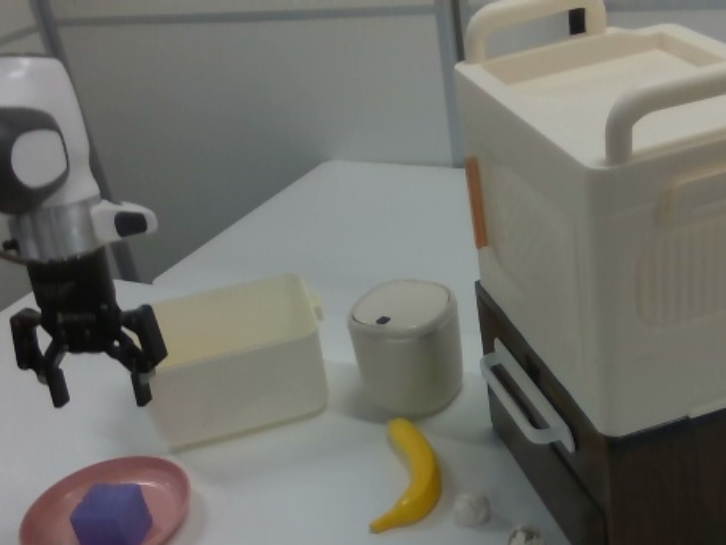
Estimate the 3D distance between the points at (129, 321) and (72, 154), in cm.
16.7
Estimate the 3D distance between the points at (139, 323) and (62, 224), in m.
0.118
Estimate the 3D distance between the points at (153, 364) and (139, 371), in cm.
1.8
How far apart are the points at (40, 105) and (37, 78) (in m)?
0.024
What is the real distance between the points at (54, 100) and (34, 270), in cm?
16.3
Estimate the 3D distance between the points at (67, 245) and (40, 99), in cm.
13.3
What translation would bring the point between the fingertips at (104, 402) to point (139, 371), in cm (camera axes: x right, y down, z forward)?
4.8, -3.3, -3.7
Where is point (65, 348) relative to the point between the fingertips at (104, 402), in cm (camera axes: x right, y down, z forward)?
-2.7, -5.6, -3.4
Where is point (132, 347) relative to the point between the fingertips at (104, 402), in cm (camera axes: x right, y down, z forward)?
3.8, -5.8, -2.6
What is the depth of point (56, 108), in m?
0.865
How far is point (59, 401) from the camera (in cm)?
101.1
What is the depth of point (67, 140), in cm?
87.9
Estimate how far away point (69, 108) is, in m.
0.879
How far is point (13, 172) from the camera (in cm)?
79.5
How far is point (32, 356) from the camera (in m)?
1.003
